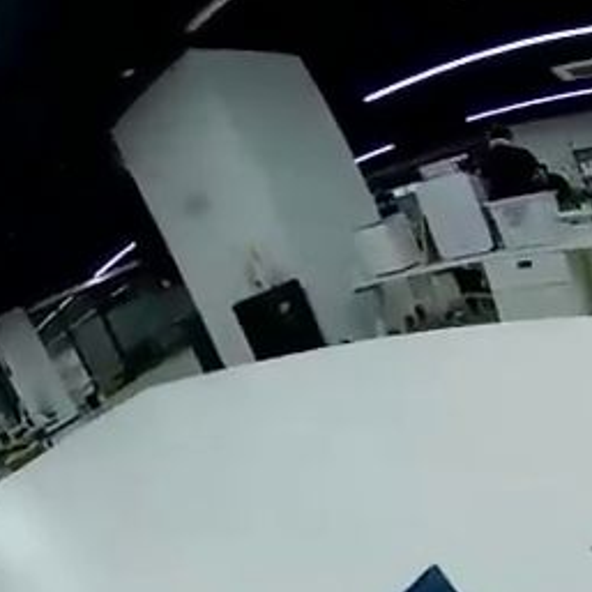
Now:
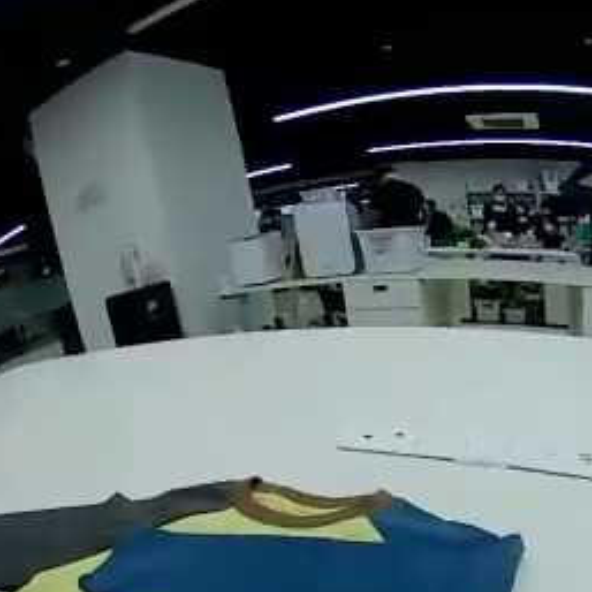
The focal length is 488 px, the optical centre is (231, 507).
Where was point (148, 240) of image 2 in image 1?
[266, 240]
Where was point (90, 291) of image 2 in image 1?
[216, 299]
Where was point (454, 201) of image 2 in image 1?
[563, 161]
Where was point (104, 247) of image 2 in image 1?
[222, 252]
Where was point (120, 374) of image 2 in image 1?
[258, 401]
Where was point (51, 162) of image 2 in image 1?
[146, 174]
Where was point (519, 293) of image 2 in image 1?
out of view
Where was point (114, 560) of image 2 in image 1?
out of view
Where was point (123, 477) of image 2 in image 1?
out of view
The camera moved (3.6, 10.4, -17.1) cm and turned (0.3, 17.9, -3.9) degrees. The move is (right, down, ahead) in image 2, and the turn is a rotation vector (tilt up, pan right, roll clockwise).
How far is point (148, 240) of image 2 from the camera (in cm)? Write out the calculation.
In image 1: (266, 240)
Lens distortion: too large to triangulate
Depth by eye ≈ 246.0 cm
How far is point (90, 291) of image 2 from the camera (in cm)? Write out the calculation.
In image 1: (216, 299)
Lens distortion: too large to triangulate
Depth by eye ≈ 283.7 cm
